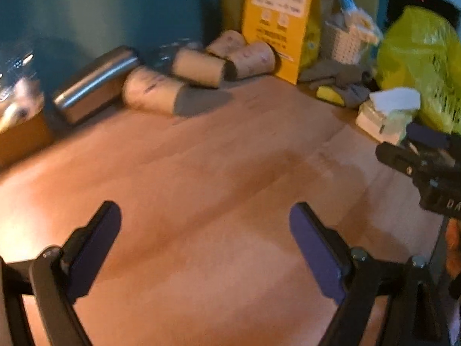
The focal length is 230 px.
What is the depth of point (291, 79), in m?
0.433
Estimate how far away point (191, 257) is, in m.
0.215
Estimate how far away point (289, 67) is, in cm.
42.0
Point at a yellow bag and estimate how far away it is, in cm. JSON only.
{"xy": [281, 15], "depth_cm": 37.1}
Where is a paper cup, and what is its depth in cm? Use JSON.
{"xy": [150, 91], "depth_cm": 34.2}
